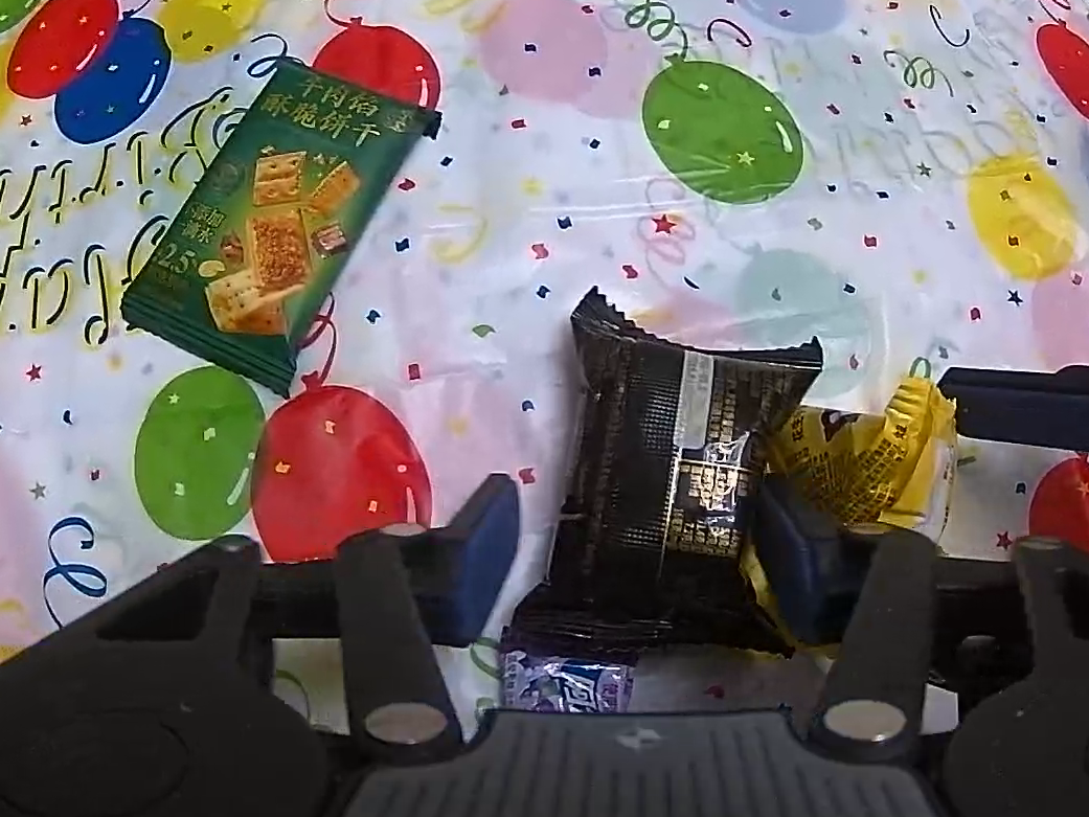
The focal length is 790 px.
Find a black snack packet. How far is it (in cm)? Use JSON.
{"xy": [675, 476], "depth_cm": 14.6}
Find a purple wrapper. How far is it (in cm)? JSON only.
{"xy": [565, 685], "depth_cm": 14.9}
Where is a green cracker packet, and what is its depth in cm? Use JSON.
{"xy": [285, 226], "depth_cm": 17.5}
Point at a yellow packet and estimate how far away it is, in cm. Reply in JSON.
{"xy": [885, 464], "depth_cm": 14.0}
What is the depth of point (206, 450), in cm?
15.9
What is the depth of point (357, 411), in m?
0.170
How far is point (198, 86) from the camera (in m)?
0.201
